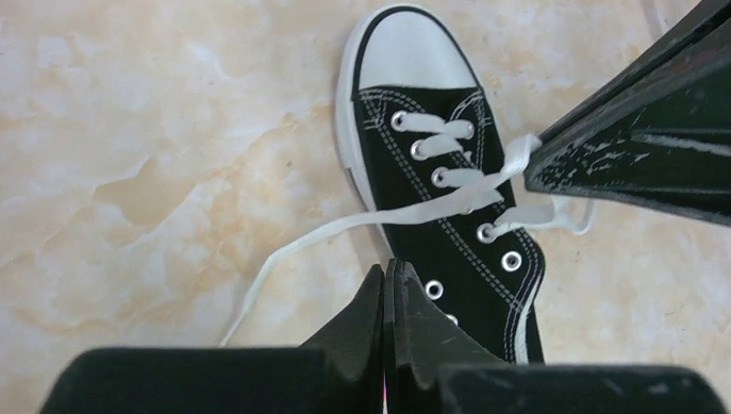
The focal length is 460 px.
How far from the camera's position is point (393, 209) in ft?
0.736

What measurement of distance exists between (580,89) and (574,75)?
12 millimetres

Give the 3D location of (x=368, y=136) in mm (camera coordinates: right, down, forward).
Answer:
(2, -35, 228)

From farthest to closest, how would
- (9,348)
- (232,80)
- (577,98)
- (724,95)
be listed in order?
(577,98) > (232,80) > (9,348) > (724,95)

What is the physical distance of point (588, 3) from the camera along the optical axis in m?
0.341

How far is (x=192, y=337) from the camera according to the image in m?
0.213

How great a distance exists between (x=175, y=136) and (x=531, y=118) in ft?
0.707

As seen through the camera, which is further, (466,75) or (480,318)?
(466,75)

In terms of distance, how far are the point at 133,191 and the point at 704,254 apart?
37.2cm

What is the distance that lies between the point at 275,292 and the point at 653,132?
174mm

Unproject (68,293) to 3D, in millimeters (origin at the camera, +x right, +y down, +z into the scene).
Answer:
(-127, 37, 203)

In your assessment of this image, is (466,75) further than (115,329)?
Yes

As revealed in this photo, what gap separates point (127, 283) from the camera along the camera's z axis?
0.211m

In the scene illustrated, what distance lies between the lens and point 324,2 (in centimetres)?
27.3

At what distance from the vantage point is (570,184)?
0.152 meters

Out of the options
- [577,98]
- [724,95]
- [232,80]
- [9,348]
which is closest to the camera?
[724,95]

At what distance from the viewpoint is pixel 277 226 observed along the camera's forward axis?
23.6 cm

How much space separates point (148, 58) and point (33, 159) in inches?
2.77

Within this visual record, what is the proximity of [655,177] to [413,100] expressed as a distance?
11.9 cm

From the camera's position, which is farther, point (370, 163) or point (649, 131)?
point (370, 163)

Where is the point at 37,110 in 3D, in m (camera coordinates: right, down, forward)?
(-0.148, -0.044, 0.217)

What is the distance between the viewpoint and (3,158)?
0.208 m

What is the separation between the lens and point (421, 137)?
22.3cm
